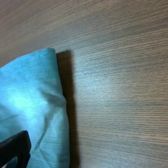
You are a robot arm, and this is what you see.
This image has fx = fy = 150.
(1) right shift needed to reach the garment at <19, 102>?
A. No
B. Yes
Solution: A. No
(2) Suppose you drive the end effector forward by 42 cm. Would you still come up short of the garment at <19, 102>?
A. No
B. Yes
Solution: A. No
